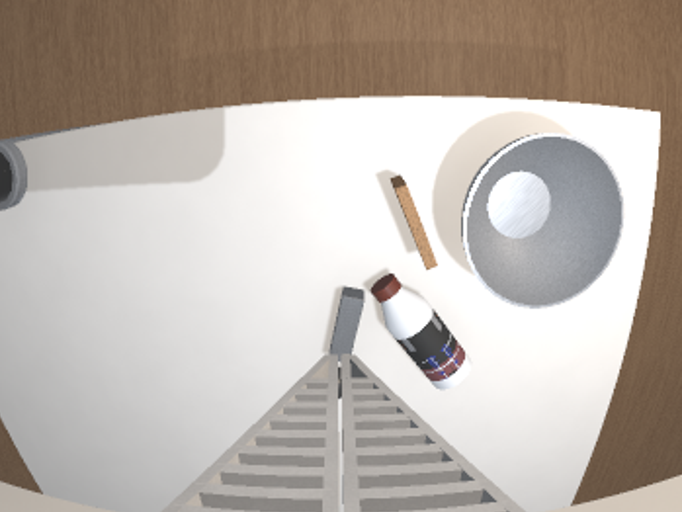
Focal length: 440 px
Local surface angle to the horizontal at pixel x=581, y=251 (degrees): 64
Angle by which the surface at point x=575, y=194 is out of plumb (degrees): 37
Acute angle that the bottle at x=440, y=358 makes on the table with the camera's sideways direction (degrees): 52
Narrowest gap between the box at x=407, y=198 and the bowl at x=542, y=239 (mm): 30
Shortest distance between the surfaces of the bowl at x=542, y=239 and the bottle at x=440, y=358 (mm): 69
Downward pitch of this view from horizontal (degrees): 71
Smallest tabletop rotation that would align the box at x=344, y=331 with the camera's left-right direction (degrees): 79
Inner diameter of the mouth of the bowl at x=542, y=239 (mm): 158
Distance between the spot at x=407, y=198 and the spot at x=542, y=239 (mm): 170
